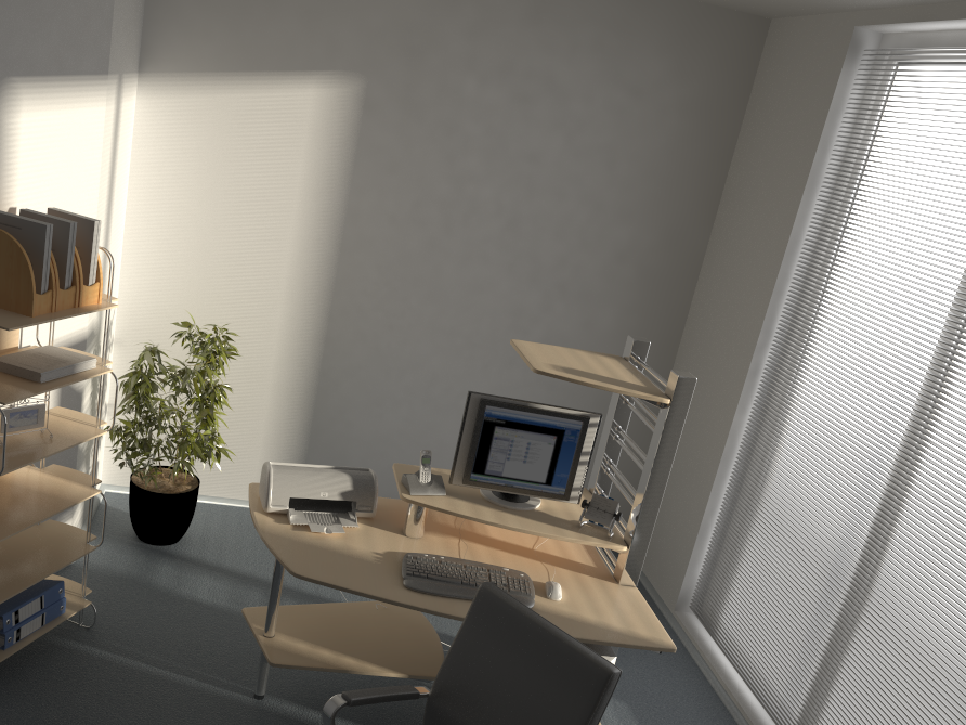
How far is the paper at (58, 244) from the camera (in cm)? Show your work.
Opposite edges: (25, 209), (69, 288)
True span ≈ 31.3 cm
Span in the image = √((69 − 25)² + (288 − 209)²) = 90 px
Focal length ≈ 960 px
Depth = focal length × true span / span in the image = 960 × 31.3 / 90 = 333.9 cm
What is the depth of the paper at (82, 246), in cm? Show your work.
Opposite edges: (51, 207), (93, 284)
True span ≈ 31.2 cm
Span in the image = √((93 − 51)² + (284 − 207)²) = 88 px
Depth = focal length × true span / span in the image = 960 × 31.2 / 88 = 340.4 cm
